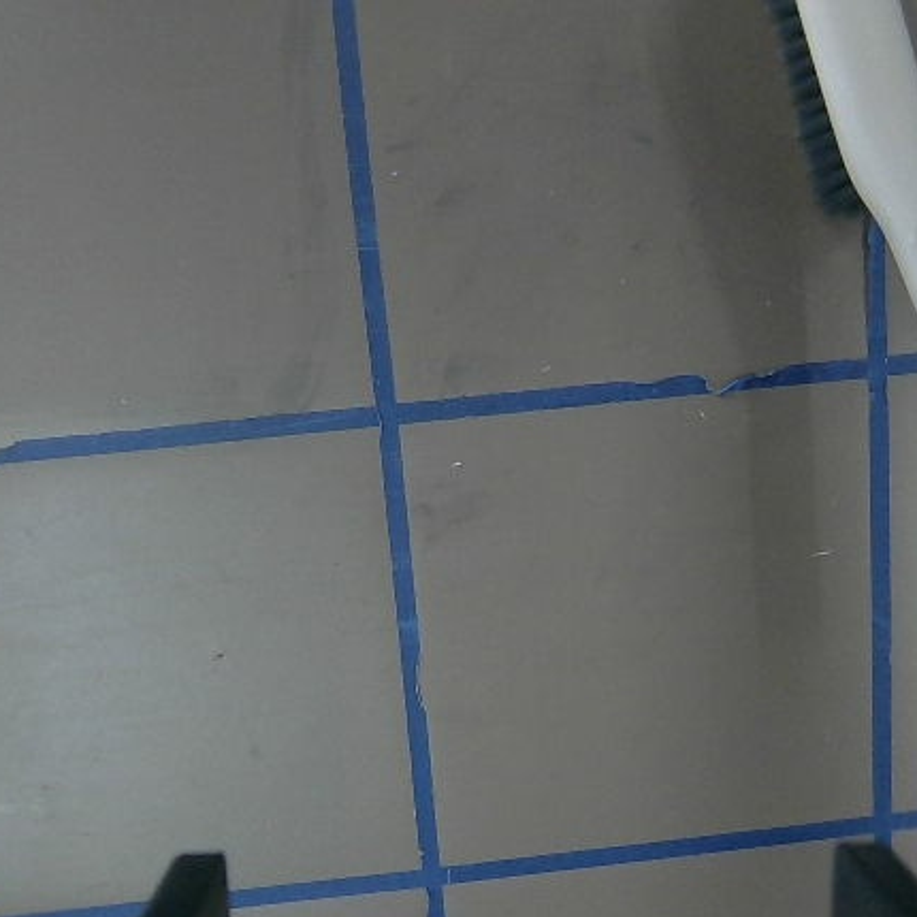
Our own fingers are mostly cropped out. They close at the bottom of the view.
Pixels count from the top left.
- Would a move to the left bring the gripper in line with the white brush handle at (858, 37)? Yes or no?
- no
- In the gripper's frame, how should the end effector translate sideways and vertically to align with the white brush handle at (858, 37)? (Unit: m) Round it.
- right 0.15 m; up 0.23 m
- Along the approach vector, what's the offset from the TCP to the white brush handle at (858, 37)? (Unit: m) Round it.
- approx. 0.26 m
